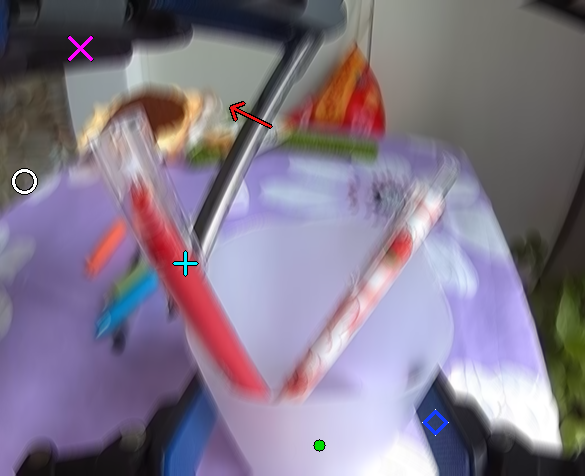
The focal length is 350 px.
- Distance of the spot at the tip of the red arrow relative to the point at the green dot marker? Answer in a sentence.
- The spot at the tip of the red arrow lies at a distance from the point at the green dot marker of about 29.9 inches.
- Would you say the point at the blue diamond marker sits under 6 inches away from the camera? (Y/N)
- Y.
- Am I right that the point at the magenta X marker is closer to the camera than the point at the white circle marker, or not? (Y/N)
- Y.
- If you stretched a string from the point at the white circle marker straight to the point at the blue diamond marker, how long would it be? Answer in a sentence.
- The distance separating the point at the white circle marker and the point at the blue diamond marker is roughly 60.0 inches.
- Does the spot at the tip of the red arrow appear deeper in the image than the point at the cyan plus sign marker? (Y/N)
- Y.
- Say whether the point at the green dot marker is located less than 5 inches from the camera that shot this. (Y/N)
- Y.
